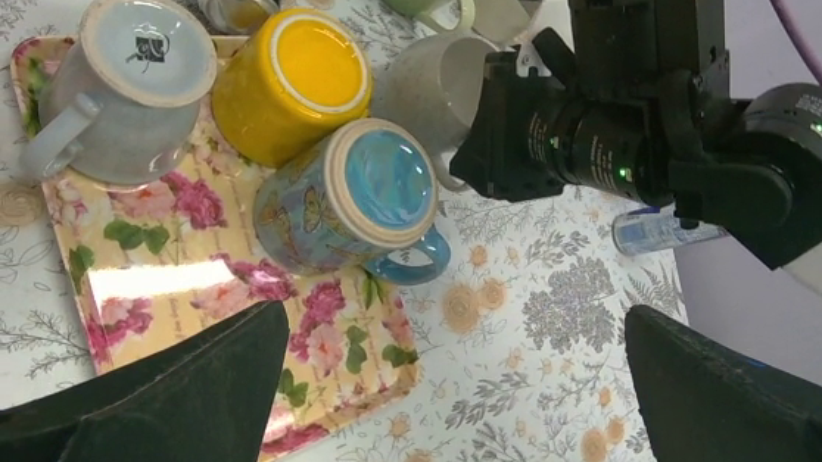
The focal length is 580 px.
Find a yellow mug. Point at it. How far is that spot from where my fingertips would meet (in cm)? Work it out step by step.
Where the fingertips would meet: at (454, 316), depth ≈ 14.9 cm
Yellow mug: at (299, 80), depth ≈ 36.6 cm
Ahead = object depth − fingertip depth = 36.6 − 14.9 = 21.7 cm
Right of the fingertips ≈ -10.0 cm
Down from the fingertips ≈ -12.4 cm
Distance = √(ahead² + right² + down²) = √(21.7² + (-10.0)² + (-12.4)²) = 26.9 cm
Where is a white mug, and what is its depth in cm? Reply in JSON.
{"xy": [120, 105], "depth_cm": 29.7}
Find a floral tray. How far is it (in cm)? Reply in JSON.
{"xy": [165, 259], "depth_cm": 37.6}
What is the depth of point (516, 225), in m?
0.589
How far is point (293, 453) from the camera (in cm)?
40.9
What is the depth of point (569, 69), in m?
0.368
